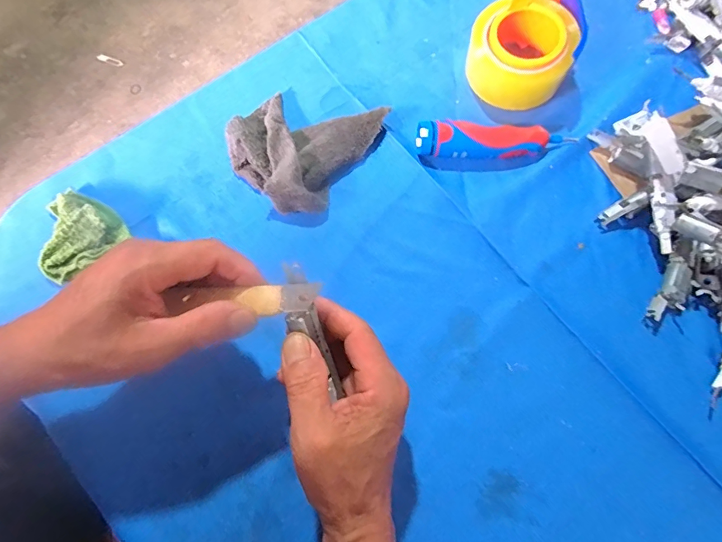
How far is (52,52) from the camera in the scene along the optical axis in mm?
1219

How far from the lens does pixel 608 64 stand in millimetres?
482

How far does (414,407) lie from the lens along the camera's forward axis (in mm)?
345

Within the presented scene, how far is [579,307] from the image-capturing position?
37.8cm

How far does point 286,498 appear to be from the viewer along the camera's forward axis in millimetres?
317

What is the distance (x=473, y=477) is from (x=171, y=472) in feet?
0.75

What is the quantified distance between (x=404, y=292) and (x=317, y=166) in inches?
5.56

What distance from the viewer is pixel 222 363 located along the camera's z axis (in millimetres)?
350

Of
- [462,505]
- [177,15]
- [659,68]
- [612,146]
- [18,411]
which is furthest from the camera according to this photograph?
[177,15]

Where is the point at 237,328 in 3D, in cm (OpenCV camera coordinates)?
(-7.6, 3.5, 26.4)

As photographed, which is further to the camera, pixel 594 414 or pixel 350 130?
pixel 350 130

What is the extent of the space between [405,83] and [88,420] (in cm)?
42.4

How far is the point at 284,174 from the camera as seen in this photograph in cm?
38.1

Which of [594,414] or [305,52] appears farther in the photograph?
[305,52]

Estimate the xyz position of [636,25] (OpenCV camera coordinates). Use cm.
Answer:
(32.4, -28.8, 50.7)

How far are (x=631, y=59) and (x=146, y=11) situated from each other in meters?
1.35

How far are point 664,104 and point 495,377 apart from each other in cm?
35.9

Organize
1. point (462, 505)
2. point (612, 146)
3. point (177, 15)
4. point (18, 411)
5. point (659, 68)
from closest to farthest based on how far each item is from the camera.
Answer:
point (462, 505) → point (18, 411) → point (612, 146) → point (659, 68) → point (177, 15)

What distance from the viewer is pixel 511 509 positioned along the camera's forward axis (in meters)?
0.32

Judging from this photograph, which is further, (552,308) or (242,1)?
(242,1)

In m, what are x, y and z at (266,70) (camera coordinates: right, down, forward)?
(-0.100, -0.213, 0.458)

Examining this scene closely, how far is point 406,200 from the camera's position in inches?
16.14

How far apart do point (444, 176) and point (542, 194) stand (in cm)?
9.7
